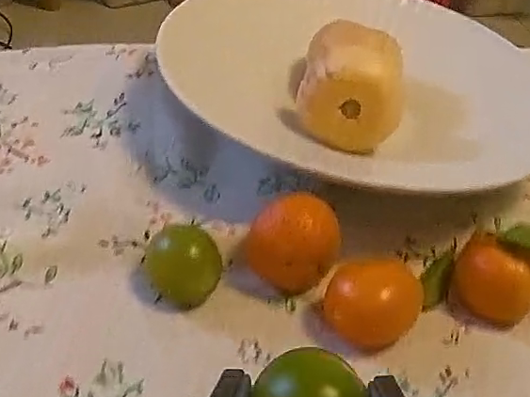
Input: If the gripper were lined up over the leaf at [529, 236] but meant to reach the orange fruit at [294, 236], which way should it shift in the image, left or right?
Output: left
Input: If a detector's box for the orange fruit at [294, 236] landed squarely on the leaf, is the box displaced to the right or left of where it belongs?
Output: right
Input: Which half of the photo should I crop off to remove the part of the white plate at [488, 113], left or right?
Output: right
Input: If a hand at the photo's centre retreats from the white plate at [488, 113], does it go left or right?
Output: left
